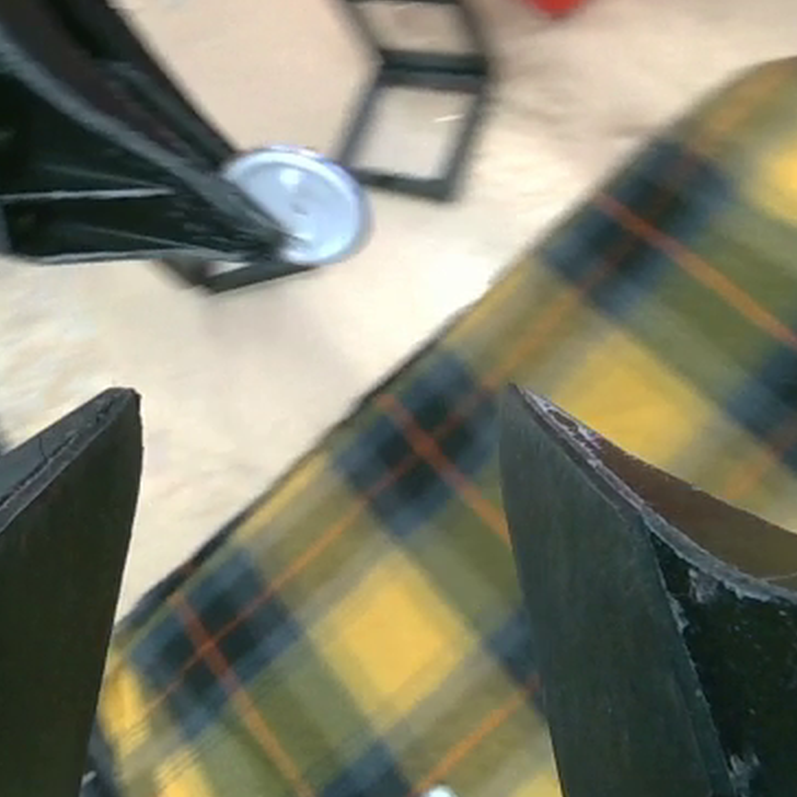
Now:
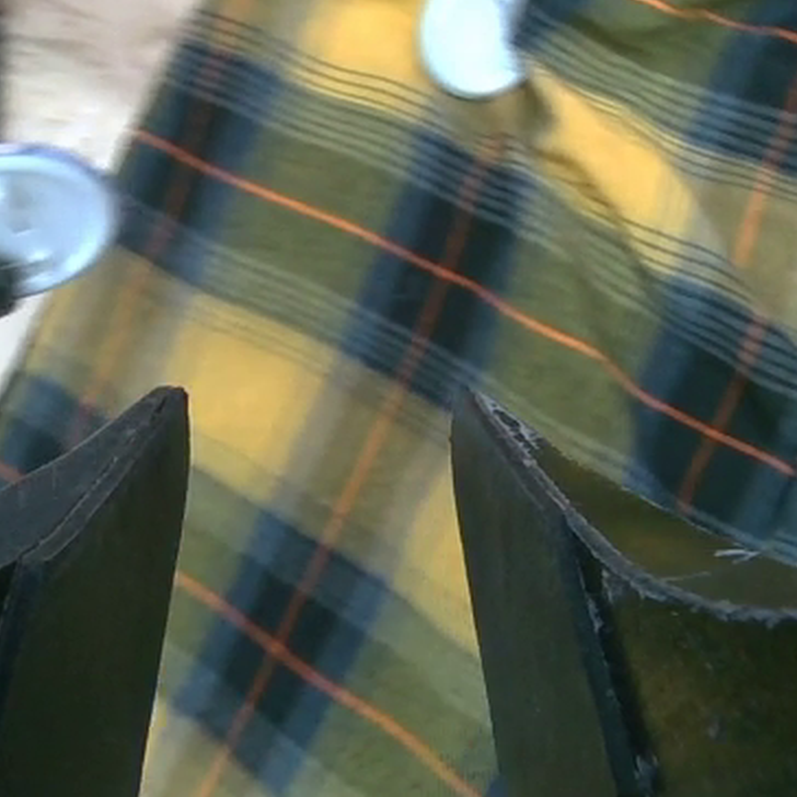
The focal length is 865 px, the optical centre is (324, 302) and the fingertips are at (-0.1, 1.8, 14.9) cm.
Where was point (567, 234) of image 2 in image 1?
out of view
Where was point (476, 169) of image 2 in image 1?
out of view
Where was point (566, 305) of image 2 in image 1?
out of view
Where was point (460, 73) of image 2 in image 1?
out of view
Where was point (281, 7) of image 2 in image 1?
[754, 137]
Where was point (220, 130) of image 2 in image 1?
[672, 213]
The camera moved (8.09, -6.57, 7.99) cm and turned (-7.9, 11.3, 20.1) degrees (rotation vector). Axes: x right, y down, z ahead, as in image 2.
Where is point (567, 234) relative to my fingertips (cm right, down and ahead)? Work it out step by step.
Match in image 1: out of view, so can't triangulate
Depth by eye ≈ 24.2 cm
Right of the camera = (x − centre x) × depth / focal length = (567 − 324) × 24.2 / 865 = 6.8 cm
Down from the camera = (y − centre y) × depth / focal length = (234 − 302) × 24.2 / 865 = -1.9 cm
Offset = (right, down, depth) − fingertips = (6.8, -1.9, 24.2) − (-0.1, 1.8, 14.9) = (6.9, -3.7, 9.3) cm
Between the fingers? no
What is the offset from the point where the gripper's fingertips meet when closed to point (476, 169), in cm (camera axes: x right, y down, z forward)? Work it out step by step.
Match in image 1: out of view, so can't triangulate
Depth by eye ≈ 25.7 cm
Right of the camera = (x − centre x) × depth / focal length = (476 − 324) × 25.7 / 865 = 4.5 cm
Down from the camera = (y − centre y) × depth / focal length = (169 − 302) × 25.7 / 865 = -4.0 cm
Offset = (right, down, depth) − fingertips = (4.5, -4.0, 25.7) − (-0.1, 1.8, 14.9) = (4.6, -5.8, 10.8) cm
Between the fingers? no
